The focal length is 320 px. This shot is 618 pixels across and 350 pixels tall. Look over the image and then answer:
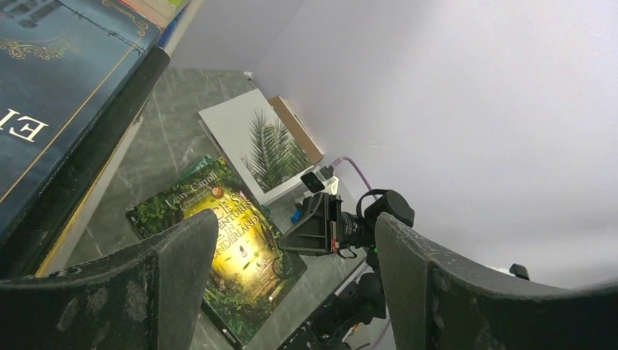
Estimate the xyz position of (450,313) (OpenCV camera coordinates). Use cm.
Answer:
(3.2, 3.1, 7.0)

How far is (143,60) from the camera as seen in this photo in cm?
24.1

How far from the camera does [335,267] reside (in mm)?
807

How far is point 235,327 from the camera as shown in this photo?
0.39 metres

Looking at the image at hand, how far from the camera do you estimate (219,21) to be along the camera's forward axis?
0.79m

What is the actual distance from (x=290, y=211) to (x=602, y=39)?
728mm

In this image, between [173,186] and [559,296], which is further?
[173,186]

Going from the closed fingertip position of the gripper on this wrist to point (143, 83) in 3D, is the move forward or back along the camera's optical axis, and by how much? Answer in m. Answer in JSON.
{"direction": "forward", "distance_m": 0.082}

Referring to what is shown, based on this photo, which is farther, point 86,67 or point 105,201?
point 105,201

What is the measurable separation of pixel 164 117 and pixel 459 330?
30.23 inches

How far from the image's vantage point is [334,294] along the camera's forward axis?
75.1cm

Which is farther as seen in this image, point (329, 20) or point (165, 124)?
point (329, 20)

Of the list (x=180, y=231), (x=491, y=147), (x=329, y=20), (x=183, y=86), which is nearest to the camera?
(x=180, y=231)

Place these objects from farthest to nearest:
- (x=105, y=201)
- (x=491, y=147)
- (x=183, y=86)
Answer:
(x=183, y=86), (x=491, y=147), (x=105, y=201)

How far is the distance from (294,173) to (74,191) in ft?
2.02

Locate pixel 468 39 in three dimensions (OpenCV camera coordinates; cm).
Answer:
(36.1, -30.8, 70.0)

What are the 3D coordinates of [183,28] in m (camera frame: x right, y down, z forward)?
(-0.146, -0.174, 0.366)

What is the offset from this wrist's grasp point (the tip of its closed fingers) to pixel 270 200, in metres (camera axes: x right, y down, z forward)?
(-0.083, 0.038, 0.585)

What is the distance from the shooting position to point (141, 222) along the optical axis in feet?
1.24

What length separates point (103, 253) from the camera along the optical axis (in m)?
0.50

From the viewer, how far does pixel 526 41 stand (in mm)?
645

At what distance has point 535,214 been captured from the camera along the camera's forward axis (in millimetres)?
709

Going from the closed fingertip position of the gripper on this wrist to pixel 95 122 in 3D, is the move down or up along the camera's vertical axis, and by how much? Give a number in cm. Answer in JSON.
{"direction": "up", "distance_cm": 5.0}

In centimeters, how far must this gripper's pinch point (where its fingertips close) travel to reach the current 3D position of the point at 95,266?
8.5

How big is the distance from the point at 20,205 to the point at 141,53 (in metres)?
0.14

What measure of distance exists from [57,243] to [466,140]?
793 mm

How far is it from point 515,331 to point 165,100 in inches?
32.31
